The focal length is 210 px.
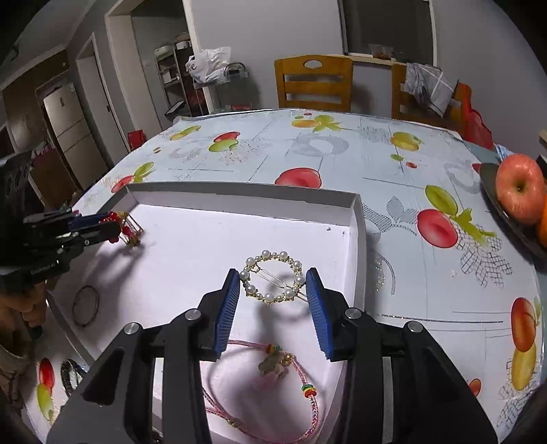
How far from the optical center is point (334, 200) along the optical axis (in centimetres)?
16.6

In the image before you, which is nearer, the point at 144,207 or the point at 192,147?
the point at 144,207

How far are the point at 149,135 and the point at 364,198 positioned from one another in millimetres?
2574

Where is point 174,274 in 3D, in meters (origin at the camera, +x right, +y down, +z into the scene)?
(-0.085, 0.045, 0.170)

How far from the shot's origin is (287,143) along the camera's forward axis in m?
0.326

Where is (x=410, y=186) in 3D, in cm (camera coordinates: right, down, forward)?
(17.1, -4.7, 21.5)

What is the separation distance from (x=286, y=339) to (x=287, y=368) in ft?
0.066

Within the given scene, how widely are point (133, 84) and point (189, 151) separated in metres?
2.255

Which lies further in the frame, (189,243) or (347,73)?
(347,73)

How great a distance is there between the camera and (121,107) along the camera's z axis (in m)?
1.653

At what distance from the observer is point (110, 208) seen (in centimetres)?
22.6

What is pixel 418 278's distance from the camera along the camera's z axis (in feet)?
0.444

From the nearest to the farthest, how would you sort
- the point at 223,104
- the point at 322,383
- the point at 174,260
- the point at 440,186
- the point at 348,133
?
the point at 322,383 → the point at 174,260 → the point at 440,186 → the point at 348,133 → the point at 223,104

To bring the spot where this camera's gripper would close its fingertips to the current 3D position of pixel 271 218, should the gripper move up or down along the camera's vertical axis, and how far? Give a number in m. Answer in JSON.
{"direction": "up", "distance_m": 0.042}

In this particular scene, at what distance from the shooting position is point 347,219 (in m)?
0.173

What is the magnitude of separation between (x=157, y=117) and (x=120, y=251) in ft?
8.378

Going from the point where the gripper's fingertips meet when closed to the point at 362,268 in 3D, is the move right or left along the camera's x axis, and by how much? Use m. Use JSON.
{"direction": "right", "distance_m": 0.054}

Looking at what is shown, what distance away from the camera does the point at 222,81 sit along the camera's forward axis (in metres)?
0.935

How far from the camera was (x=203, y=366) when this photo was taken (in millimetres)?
112

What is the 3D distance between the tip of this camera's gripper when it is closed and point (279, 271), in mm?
30

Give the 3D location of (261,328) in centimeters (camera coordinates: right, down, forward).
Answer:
(-0.6, 7.0, 12.9)

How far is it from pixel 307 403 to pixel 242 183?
0.591 feet

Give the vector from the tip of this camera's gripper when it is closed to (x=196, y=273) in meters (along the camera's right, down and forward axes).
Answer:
(-0.064, 0.005, 0.039)

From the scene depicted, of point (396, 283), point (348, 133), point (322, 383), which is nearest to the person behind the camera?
point (322, 383)

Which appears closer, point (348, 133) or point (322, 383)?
point (322, 383)

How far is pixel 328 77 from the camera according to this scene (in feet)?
2.842
